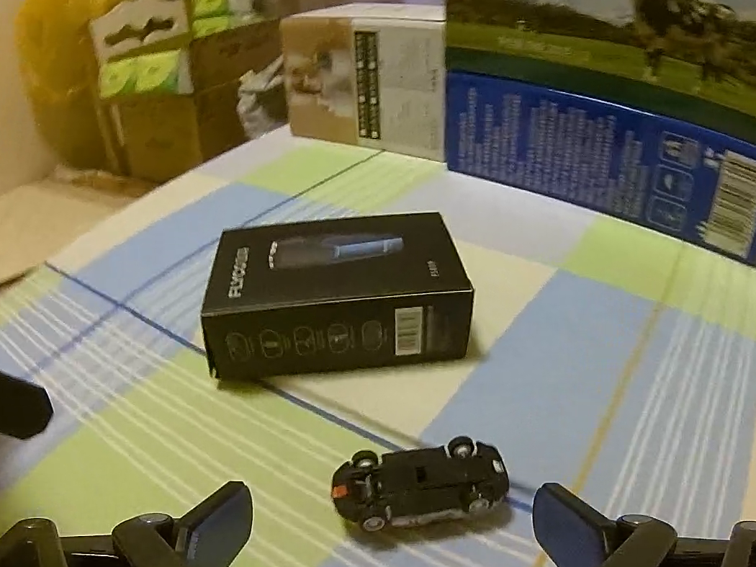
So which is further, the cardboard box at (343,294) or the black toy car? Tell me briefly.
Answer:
The cardboard box, I'd say.
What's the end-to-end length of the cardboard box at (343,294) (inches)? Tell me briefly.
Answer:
5 inches, roughly.
